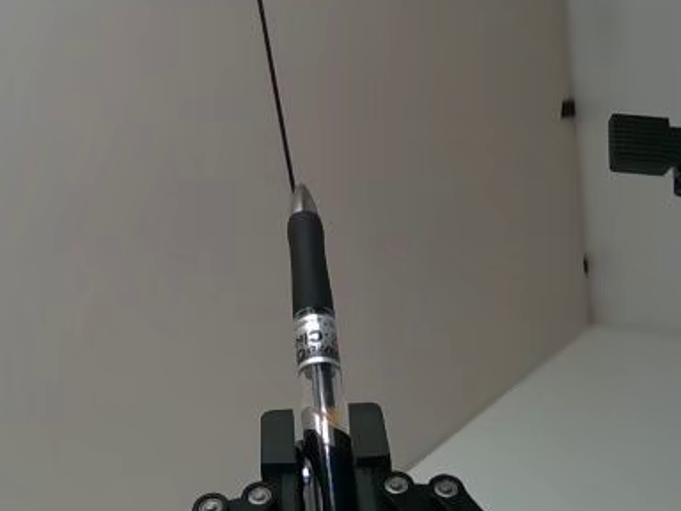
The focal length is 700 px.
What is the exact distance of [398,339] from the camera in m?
0.59

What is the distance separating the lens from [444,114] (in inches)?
23.78

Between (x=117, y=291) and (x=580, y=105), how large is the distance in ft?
1.74

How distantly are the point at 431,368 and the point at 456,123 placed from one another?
0.22 meters

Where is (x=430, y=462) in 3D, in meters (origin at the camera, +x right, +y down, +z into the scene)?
(0.076, 0.177, 0.626)

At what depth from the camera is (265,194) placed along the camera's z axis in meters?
0.48

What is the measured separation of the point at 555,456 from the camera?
0.60 metres

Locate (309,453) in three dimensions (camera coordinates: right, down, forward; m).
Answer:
(-0.008, 0.047, 0.170)

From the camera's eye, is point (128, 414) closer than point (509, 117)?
Yes

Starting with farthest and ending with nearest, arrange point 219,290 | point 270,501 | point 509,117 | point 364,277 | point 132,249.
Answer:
point 509,117, point 364,277, point 219,290, point 132,249, point 270,501

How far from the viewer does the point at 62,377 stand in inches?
15.50

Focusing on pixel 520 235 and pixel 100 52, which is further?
pixel 520 235

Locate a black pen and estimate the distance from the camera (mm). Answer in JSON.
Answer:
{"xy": [311, 295], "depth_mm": 197}

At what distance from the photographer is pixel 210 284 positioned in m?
0.46

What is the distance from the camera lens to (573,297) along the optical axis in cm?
78.2

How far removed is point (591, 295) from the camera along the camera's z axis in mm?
807

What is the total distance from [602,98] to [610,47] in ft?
0.17

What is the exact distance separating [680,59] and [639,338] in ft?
0.95
